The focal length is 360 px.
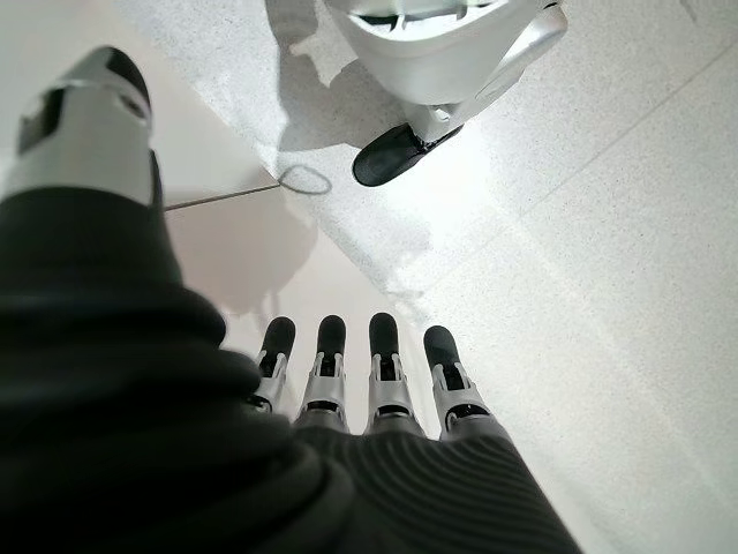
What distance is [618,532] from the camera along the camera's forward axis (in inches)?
28.11

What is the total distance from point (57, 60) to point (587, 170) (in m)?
0.64

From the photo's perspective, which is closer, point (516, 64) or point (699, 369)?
point (516, 64)

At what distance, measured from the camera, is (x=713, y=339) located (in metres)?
0.63

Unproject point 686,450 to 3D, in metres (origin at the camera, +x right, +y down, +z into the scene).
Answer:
(0.624, 0.355, 0.676)

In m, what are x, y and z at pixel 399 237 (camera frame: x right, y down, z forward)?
(0.090, -0.031, 0.584)

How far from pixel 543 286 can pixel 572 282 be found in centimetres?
4.5

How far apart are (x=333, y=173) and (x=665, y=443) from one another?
76.8 centimetres

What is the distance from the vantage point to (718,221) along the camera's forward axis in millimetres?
579

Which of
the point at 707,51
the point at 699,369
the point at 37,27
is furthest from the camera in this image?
the point at 699,369

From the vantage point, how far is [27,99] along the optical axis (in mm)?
176

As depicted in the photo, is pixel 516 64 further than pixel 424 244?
No

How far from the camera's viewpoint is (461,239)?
1.920 ft

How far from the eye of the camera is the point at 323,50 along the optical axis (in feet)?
1.70

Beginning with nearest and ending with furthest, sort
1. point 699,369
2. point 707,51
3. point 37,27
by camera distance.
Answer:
point 37,27, point 707,51, point 699,369

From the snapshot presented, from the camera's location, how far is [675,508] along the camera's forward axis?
70.4 cm

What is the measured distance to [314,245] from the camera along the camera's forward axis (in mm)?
436

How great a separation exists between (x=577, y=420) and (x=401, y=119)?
0.61m

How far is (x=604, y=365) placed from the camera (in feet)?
2.09

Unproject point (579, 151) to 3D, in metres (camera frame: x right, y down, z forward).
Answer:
(0.351, -0.156, 0.554)

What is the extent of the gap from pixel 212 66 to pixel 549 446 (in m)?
0.84

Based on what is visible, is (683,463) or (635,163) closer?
(635,163)

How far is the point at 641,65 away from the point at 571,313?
37.9 centimetres
